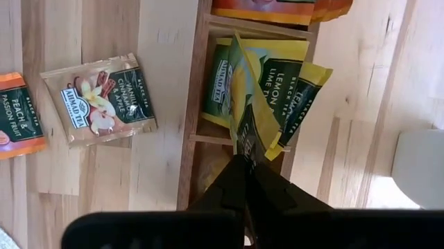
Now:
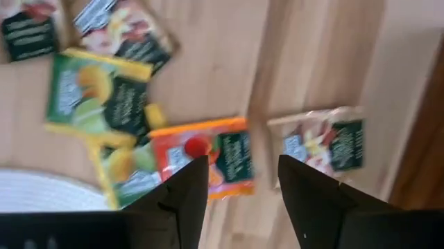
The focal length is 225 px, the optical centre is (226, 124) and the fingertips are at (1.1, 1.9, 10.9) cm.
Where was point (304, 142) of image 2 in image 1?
[83, 94]
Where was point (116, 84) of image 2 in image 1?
out of view
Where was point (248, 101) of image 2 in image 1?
[22, 57]
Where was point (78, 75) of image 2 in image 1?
out of view
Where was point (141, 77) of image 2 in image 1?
out of view
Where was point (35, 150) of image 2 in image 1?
out of view
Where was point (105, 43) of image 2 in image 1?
out of view
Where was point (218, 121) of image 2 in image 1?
out of view
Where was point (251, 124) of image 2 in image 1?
[31, 80]
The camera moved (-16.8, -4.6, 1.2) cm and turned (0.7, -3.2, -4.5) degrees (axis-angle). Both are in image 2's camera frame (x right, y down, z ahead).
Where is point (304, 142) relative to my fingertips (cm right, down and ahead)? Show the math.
Match in image 1: (83, 94)
Lens distortion: small
Without the rotation = (83, 94) rotated by (-0.7, 3.2, 4.5) degrees = (103, 87)
Shift in x = 103 - 304 = -201 px
Pixels from centre = 103 - 226 = -123 px
Depth = (focal length × move right - pixels from centre × move ahead) / shift = (225 × (-16.8) - (-123) × 1.2) / (-201) = (-3780 - (-147.6)) / (-201) = -3632.4 / (-201) = 18.1 cm
Right of the camera = (x - centre x) × depth / focal length = (304 - 226) × 18.1 / 225 = 6.3 cm
Down from the camera = (y - centre y) × depth / focal length = (142 - 124) × 18.1 / 225 = 1.4 cm
Offset = (right, down, depth) - fingertips = (6.3, 1.4, 18.1) - (1.1, 1.9, 10.9) = (5.2, -0.5, 7.2) cm
Between the fingers? no
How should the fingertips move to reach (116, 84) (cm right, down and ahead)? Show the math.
Match in image 1: out of view, so can't triangulate
Depth by eye ≈ 16.4 cm
Right of the camera = (x - centre x) × depth / focal length = (116 - 226) × 16.4 / 225 = -8.0 cm
Down from the camera = (y - centre y) × depth / focal length = (84 - 124) × 16.4 / 225 = -2.9 cm
Offset = (right, down, depth) - fingertips = (-8.0, -2.9, 16.4) - (1.1, 1.9, 10.9) = (-9.1, -4.8, 5.5) cm
Between the fingers? no
